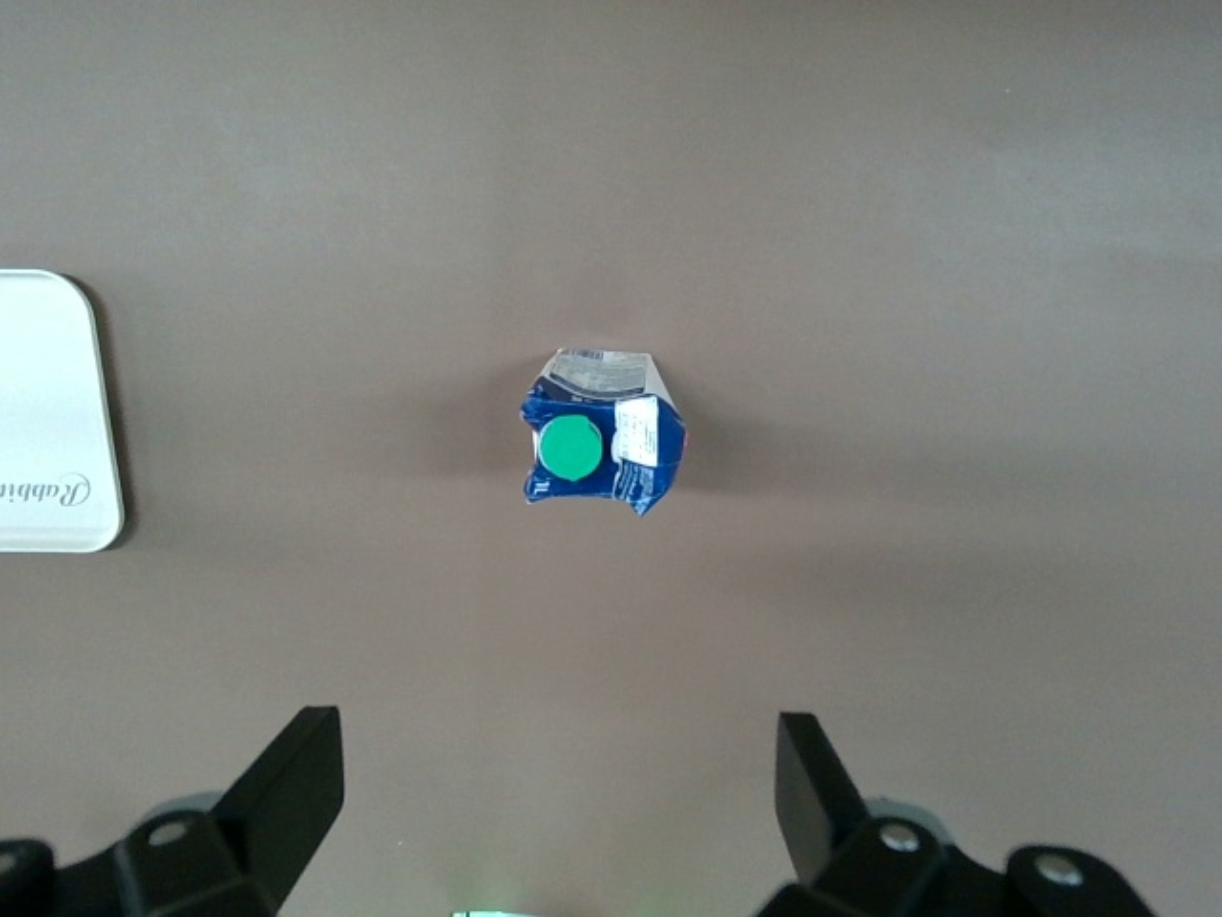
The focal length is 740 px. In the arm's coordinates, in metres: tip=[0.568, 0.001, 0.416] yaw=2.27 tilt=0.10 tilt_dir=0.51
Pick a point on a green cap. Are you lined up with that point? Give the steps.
Green cap: pixel (569, 440)
Going straight down, the gripper lands at: (598, 486)
Gap right in the image ≈ -0.014 m
Gap up in the image ≈ 0.026 m
Image right, in the arm's axes = (cos(yaw), sin(yaw)) = (cos(2.27), sin(2.27)) = (-0.644, 0.765)
Image up, in the arm's axes = (-sin(yaw), cos(yaw)) = (-0.765, -0.644)
Move = gap right × image right + gap up × image up = -0.014 × (-0.644, 0.765) + 0.026 × (-0.765, -0.644) = (-0.011, -0.027) m
Goal = tip + move = (0.568, 0.001) + (-0.011, -0.027) = (0.557, -0.026) m
Length of the move = √((-0.011)² + (-0.027)²) = 0.029 m
Lined up (within 0.02 m)? 0.029 ≥ 0.02, so no
